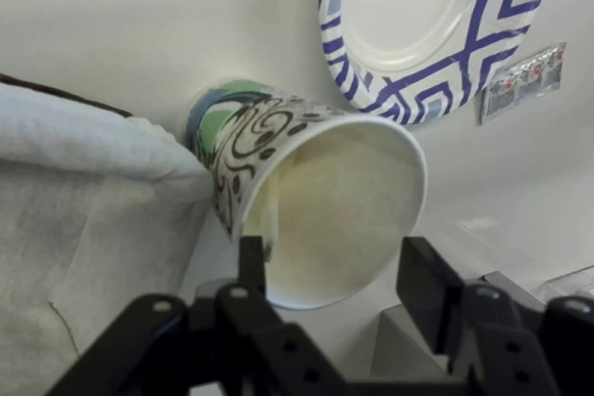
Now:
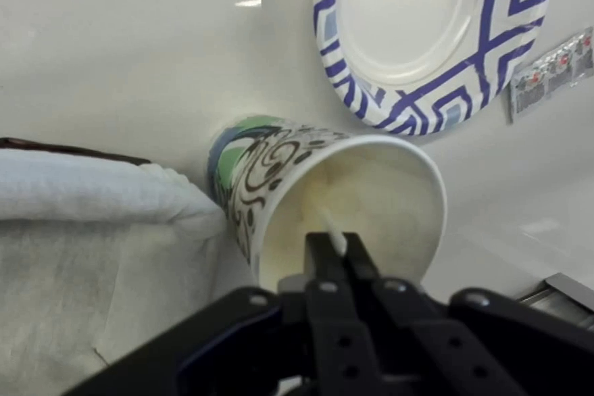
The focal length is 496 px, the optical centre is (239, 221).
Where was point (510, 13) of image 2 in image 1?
[500, 16]
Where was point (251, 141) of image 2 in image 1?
[238, 106]
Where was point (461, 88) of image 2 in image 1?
[444, 84]
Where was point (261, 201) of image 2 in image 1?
[251, 169]
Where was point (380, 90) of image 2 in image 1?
[369, 74]
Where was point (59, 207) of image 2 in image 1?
[45, 151]
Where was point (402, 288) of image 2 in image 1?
on the gripper
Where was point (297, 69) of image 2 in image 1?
[291, 40]
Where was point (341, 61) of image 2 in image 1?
[339, 39]
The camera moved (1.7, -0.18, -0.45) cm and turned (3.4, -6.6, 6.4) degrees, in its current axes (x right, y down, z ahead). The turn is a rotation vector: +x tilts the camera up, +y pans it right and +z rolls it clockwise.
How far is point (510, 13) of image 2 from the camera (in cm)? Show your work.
In image 1: (500, 16)
Lens distortion: small
With the camera's turn undone = (500, 16) rotated by (-3.4, 6.6, -6.4) degrees = (545, 5)
Disparity in x = 545 − 510 = 35 px
Pixels from centre = 545 − 239 = 306 px
Depth = (focal length × move right − pixels from centre × move ahead) / disparity = (496 × 1.7 − 306 × (-0.45)) / 35 = (843.2 − (-137.7)) / 35 = 980.9 / 35 = 28.0 cm
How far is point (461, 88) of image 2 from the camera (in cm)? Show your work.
In image 1: (444, 84)
Lens distortion: small
With the camera's turn undone = (444, 84) rotated by (-3.4, 6.6, -6.4) degrees = (494, 83)
Disparity in x = 494 − 461 = 33 px
Pixels from centre = 494 − 239 = 255 px
Depth = (focal length × move right − pixels from centre × move ahead) / disparity = (496 × 1.7 − 255 × (-0.45)) / 33 = (843.2 − (-114.75)) / 33 = 957.95 / 33 = 29.0 cm
